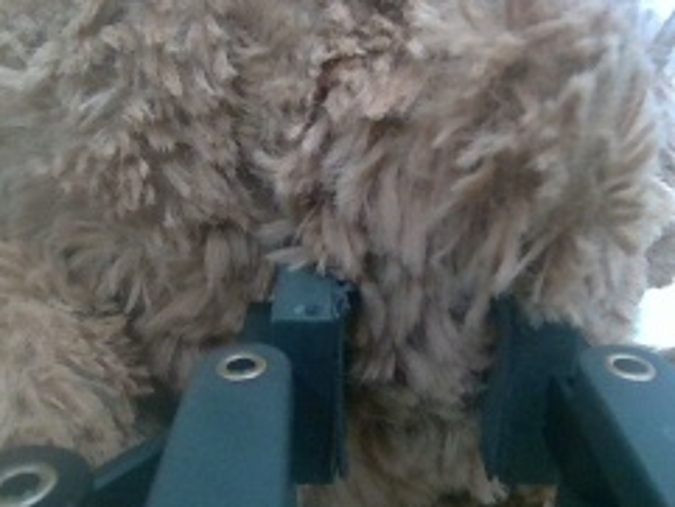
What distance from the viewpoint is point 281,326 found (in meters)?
0.08

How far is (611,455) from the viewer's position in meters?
0.06

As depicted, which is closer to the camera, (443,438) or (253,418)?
(253,418)

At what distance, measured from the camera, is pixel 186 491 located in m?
0.05

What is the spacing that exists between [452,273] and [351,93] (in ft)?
0.09

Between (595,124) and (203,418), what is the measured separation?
0.06 m

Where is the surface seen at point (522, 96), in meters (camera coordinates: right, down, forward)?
(0.024, -0.020, 0.077)

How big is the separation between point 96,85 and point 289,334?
0.166ft

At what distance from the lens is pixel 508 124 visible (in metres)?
0.08

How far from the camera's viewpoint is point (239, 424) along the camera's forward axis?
0.06 m

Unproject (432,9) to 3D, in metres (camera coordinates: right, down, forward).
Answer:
(0.013, -0.033, 0.082)

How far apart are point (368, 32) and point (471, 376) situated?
0.05m

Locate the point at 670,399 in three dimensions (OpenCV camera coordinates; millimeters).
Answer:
(36, 16, 65)

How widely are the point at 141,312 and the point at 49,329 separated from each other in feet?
0.04

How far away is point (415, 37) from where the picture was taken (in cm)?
8.2

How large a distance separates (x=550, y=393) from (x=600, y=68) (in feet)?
0.14

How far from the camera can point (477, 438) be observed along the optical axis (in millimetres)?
88

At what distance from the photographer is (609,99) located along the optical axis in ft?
0.25

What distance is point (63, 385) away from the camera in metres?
0.09

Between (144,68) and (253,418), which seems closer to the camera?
(253,418)
